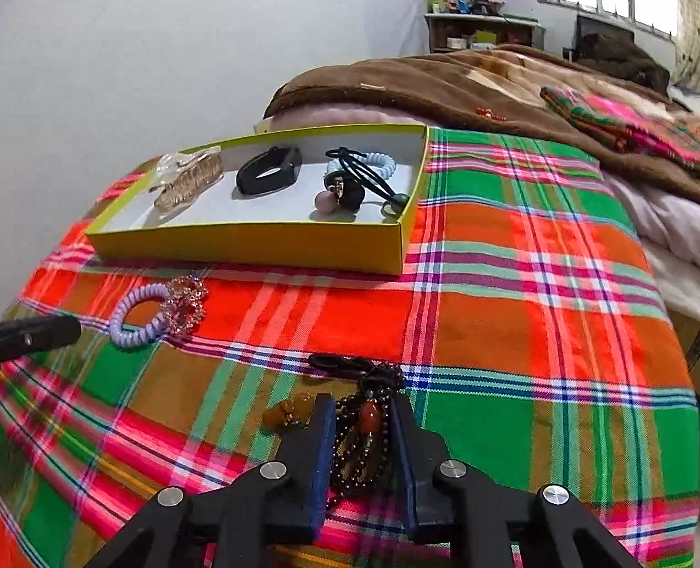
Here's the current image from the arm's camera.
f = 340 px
Q: What's the distance between the point at (295, 394) and the point at (126, 321) in cm?
A: 13.6 cm
Q: How far off is the point at (314, 495) from the point at (219, 106) in cm?
A: 124.0 cm
Q: How much is the distance from the point at (437, 283) to the point at (371, 230) in cm?
A: 4.3 cm
